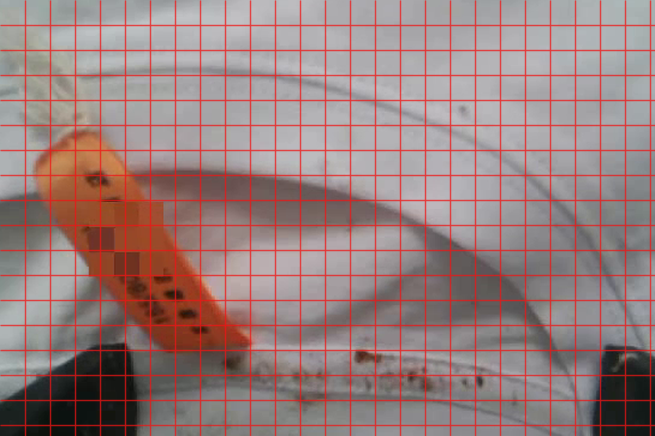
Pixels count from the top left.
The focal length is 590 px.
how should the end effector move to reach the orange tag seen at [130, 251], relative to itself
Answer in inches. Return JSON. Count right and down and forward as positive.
{"right_in": -1.6, "down_in": -1.3, "forward_in": -0.2}
